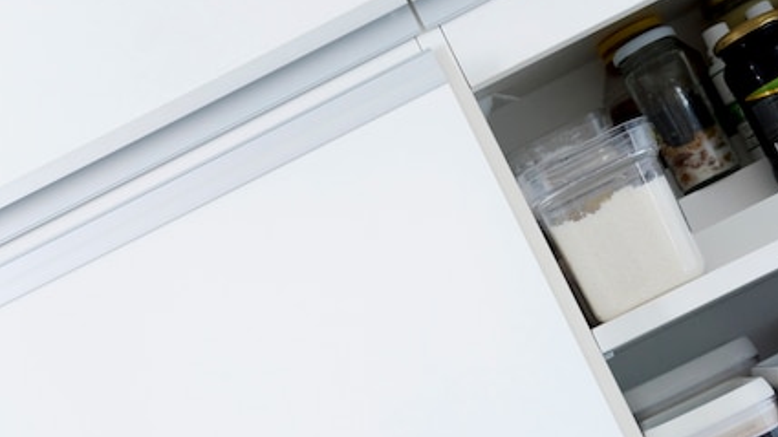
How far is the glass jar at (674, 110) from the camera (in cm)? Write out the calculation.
Opposite edges: (640, 33), (717, 179)
Real size ~ 17.0 cm
Size in pixels = sqrt((717 - 640)**2 + (179 - 33)**2) = 165 px
Focal length ~ 1020 px
Depth = focal length * real size / size in pixels = 1020 * 17.0 / 165 = 105.1 cm
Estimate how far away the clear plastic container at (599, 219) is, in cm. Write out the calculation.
Opposite edges: (571, 128), (650, 301)
Real size ~ 16.0 cm
Size in pixels = sqrt((650 - 571)**2 + (301 - 128)**2) = 190 px
Depth = focal length * real size / size in pixels = 1020 * 16.0 / 190 = 85.9 cm
